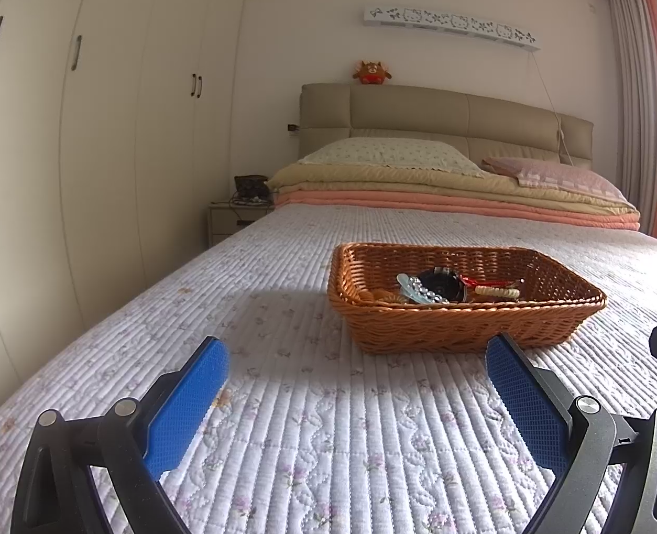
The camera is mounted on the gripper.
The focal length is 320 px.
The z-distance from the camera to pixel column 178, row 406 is 7.7 cm.
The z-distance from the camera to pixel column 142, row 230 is 120.6 cm.
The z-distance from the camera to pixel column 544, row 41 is 139.7 cm.
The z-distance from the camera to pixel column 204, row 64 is 141.5 cm.
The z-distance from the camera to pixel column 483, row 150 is 154.2 cm.
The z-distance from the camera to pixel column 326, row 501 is 14.4 cm.
